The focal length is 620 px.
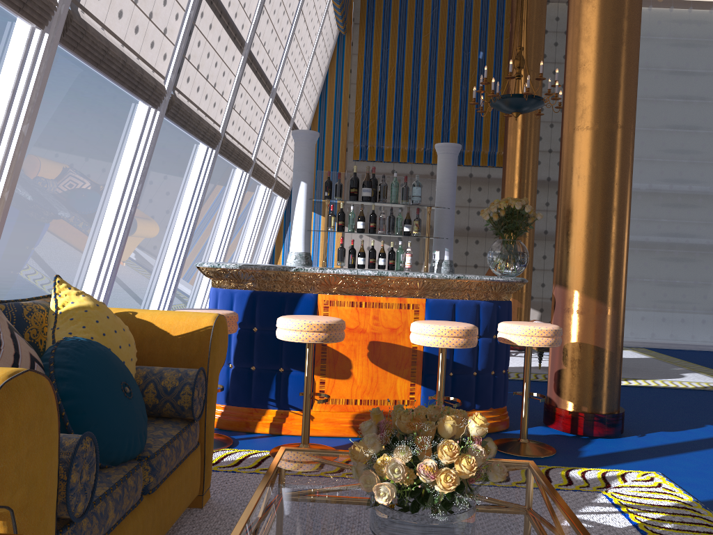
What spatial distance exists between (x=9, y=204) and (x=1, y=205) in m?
0.05

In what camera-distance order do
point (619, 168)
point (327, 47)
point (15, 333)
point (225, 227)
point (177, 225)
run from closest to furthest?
point (15, 333) → point (619, 168) → point (225, 227) → point (177, 225) → point (327, 47)

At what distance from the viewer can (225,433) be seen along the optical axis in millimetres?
3876

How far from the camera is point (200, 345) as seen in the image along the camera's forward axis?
2.64 metres

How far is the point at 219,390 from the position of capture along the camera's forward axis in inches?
142

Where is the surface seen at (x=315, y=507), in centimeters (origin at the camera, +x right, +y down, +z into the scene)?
(-25, 109, 288)

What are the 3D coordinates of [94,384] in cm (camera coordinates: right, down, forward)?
(-84, 33, 188)

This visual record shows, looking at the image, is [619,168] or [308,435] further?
[619,168]

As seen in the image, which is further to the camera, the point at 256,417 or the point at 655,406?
the point at 655,406

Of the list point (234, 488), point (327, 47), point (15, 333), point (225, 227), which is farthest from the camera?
point (327, 47)

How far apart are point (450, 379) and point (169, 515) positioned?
224 cm

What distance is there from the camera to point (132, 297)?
24.9 m

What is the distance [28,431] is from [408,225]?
4.13 meters

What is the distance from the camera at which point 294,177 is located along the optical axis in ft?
17.0

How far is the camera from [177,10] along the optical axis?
4.35 metres

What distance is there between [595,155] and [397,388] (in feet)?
6.78

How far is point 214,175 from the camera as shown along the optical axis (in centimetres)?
2714

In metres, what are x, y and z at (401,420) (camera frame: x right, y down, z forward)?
(0.09, 0.41, 1.73)

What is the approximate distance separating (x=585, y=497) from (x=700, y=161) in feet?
29.5

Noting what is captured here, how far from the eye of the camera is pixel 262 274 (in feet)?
12.7

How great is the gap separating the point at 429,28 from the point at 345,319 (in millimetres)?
7871

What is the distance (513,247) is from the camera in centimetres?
421

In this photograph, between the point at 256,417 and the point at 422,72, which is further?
the point at 422,72
